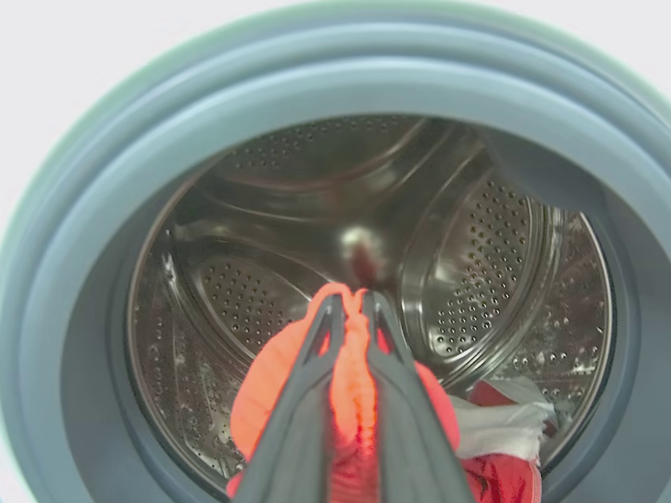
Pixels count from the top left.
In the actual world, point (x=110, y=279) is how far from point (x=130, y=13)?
12.3 cm or so.
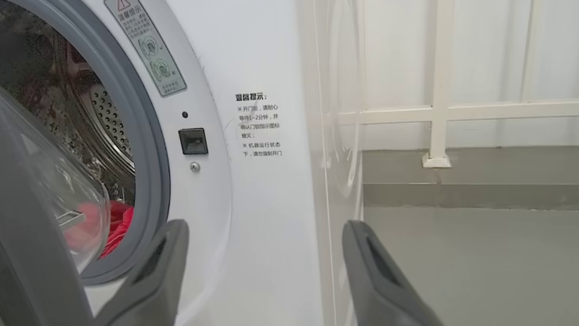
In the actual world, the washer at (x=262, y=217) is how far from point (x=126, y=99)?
14.4 cm or so.
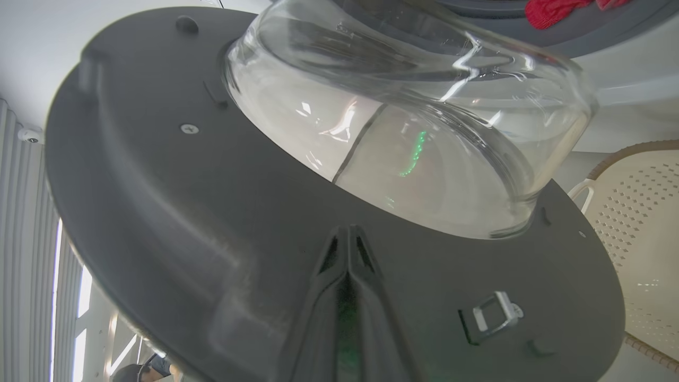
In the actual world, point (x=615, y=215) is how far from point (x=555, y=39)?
25.2 cm or so.
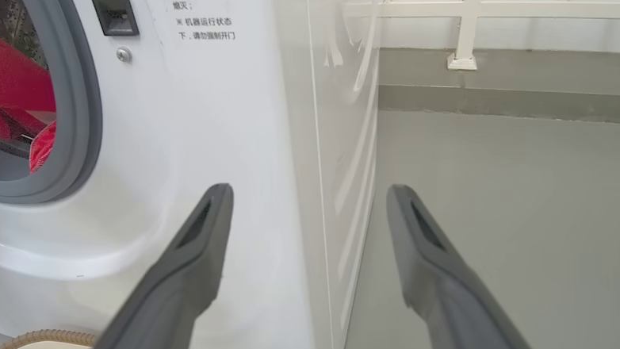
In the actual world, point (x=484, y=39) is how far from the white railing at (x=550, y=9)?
17.9 cm or so.
